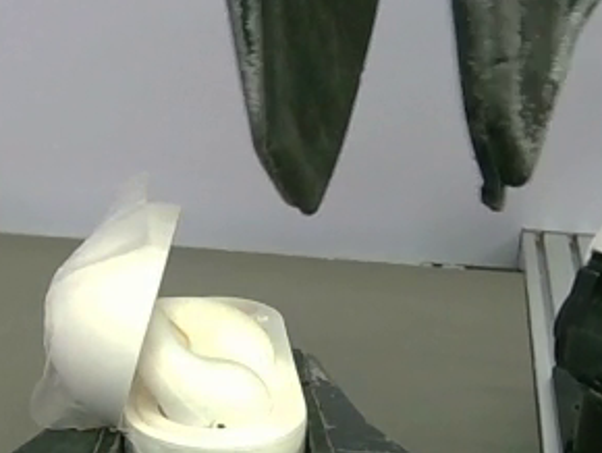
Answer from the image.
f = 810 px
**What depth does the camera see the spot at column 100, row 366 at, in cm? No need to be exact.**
Close to 10 centimeters.

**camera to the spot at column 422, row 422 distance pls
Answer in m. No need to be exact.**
It's about 0.57 meters away.

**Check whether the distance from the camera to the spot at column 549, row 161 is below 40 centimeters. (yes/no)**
No.

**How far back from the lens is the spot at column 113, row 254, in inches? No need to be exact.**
Depth: 4 inches.

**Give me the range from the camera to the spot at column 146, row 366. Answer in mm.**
The camera is 102 millimeters from the spot at column 146, row 366.

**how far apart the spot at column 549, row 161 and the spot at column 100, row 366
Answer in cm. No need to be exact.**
Somewhere around 72 centimeters.

